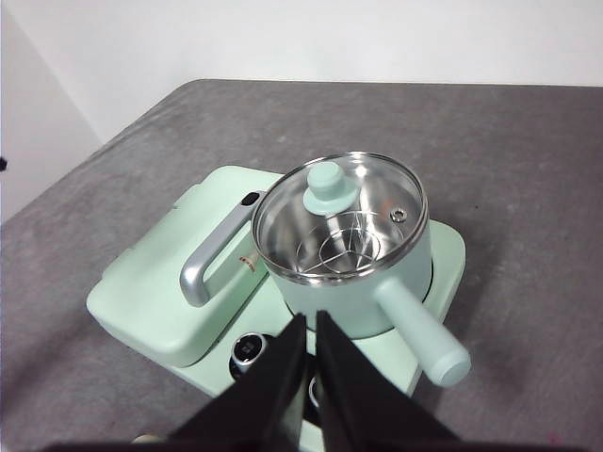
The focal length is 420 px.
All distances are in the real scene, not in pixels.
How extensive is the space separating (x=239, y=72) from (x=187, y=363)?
2.498ft

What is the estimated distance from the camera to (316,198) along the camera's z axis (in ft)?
1.197

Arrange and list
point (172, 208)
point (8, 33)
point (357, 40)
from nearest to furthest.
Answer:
point (172, 208), point (357, 40), point (8, 33)

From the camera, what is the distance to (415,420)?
0.071 metres

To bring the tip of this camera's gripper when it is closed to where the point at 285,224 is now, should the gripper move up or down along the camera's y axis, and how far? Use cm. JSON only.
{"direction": "up", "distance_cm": 3.0}

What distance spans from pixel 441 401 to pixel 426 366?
0.114 metres

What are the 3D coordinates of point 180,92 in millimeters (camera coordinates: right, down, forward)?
(-314, -323, 1042)

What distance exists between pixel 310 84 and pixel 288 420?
2.854 ft

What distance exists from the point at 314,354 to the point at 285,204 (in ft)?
0.472

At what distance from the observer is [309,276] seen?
1.107ft

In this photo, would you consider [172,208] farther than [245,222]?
Yes

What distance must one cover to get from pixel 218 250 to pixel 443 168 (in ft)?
1.137

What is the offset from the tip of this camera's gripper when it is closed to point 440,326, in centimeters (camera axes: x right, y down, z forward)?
(9.1, 4.2, 17.6)

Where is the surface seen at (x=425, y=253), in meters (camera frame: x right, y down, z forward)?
(0.099, 0.025, 0.362)

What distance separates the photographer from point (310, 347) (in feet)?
1.269

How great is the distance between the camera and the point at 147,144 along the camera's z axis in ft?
2.910

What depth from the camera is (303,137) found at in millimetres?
750

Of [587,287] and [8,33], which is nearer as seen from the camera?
[587,287]

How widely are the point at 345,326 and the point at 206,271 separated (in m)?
0.146

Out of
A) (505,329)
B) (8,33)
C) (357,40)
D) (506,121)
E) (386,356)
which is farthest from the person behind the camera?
(8,33)

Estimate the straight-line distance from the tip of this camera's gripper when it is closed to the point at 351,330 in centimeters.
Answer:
26.0

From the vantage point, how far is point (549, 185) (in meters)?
0.522

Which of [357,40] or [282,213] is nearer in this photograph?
[282,213]

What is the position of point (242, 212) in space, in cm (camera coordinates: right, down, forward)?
(-6.9, -1.3, 44.1)

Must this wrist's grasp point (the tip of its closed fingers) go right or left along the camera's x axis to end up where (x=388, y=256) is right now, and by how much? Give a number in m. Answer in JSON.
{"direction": "right", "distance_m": 0.060}

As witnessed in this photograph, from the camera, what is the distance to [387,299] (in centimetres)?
33.1

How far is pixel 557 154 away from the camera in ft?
1.820
